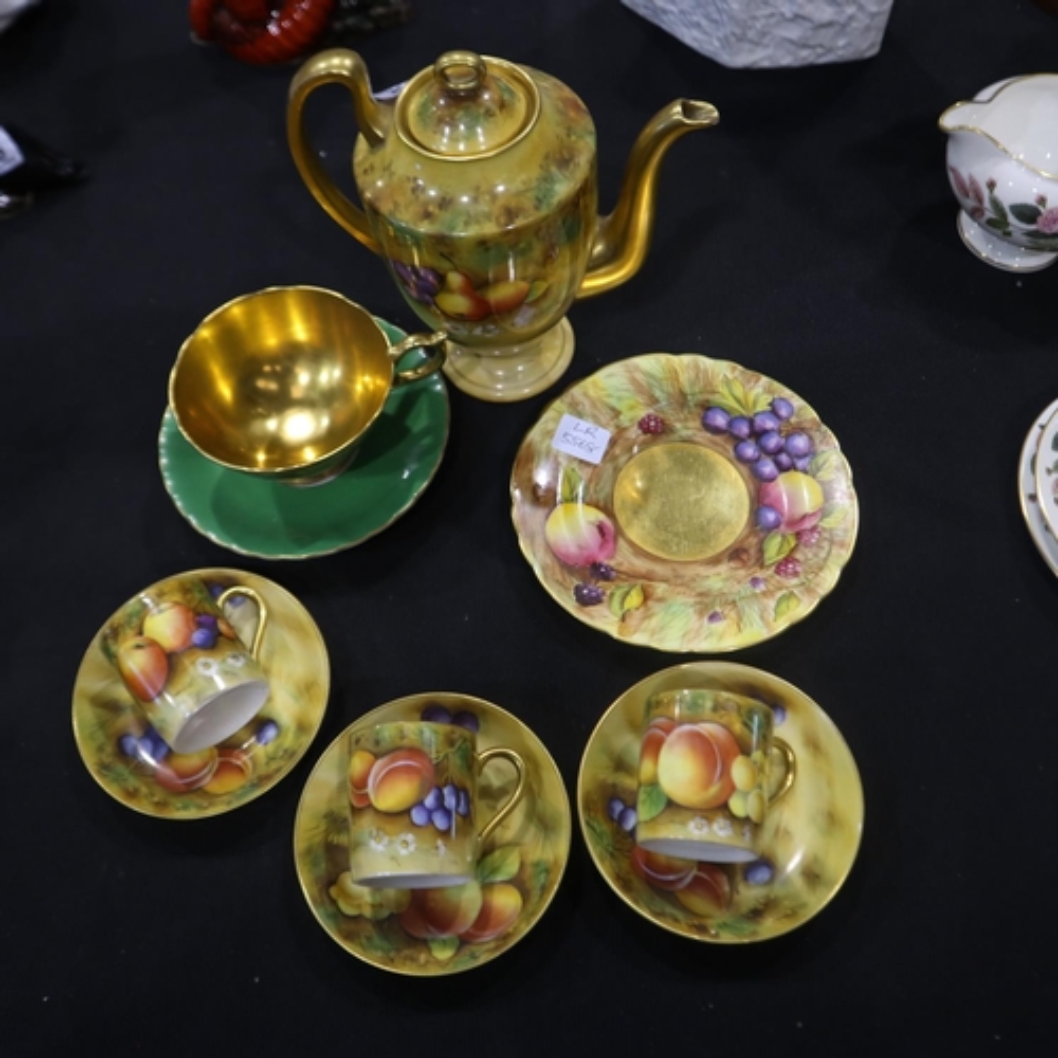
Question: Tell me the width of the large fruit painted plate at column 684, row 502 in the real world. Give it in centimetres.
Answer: around 16.2 cm

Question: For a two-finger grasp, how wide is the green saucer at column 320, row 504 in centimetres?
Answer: around 13.0 cm

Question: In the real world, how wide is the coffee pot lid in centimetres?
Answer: around 5.7 cm

